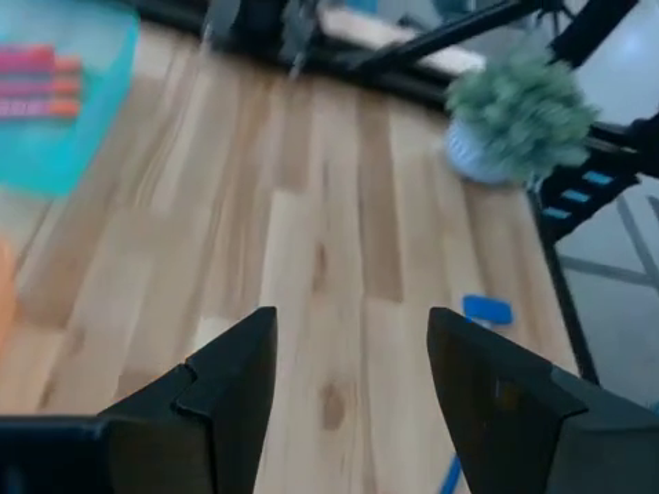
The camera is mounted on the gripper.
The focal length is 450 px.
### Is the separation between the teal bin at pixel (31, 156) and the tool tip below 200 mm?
Nope.

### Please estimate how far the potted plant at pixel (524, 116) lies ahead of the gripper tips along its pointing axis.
About 37.2 cm, forward only.

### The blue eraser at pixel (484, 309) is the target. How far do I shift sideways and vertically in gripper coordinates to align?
Move the gripper 14.8 cm to the right and 14.4 cm down.

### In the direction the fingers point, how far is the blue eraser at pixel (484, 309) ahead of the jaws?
That'd be 29.1 cm.

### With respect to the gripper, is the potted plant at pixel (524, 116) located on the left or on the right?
Right, no doubt.

